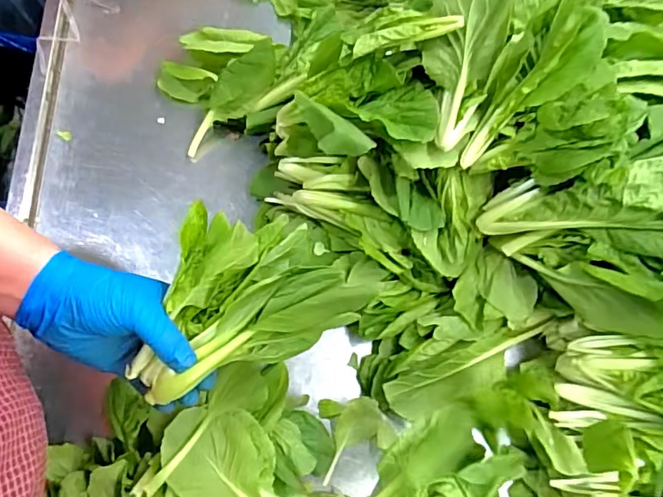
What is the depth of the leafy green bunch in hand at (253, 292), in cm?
38.6
